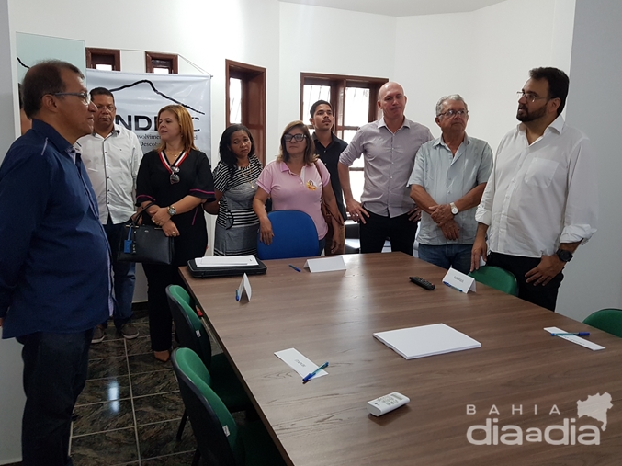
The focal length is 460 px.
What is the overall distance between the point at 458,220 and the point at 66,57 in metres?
2.84

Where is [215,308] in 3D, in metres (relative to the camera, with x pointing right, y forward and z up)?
(-0.38, 1.86, -0.30)

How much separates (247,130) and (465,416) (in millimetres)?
2578

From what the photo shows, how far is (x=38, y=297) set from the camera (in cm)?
156

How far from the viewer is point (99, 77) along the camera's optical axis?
12.1 ft

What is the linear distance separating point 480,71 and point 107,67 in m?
4.17

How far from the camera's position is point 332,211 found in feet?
11.0

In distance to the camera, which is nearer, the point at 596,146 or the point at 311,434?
the point at 311,434

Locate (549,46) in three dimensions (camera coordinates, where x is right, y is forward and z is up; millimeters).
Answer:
(2435, 4731, 1901)

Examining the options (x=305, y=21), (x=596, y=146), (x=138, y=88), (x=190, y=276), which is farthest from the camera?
(x=305, y=21)

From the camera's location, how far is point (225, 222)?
3140 millimetres

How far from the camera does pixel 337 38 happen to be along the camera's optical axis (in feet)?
18.3

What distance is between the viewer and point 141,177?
117 inches

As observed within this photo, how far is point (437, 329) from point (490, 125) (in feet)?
14.9

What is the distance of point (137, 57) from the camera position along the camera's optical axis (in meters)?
4.03

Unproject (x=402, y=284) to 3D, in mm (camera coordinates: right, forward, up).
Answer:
(442, 2233, -248)

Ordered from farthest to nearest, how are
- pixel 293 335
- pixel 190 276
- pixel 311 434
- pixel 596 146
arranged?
1. pixel 596 146
2. pixel 190 276
3. pixel 293 335
4. pixel 311 434

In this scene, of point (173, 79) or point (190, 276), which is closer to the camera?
point (190, 276)

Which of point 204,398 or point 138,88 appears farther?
point 138,88

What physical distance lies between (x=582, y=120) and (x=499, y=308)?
6.00ft

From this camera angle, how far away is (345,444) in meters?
1.01

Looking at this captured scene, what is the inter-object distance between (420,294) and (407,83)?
4439mm

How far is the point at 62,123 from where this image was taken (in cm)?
162
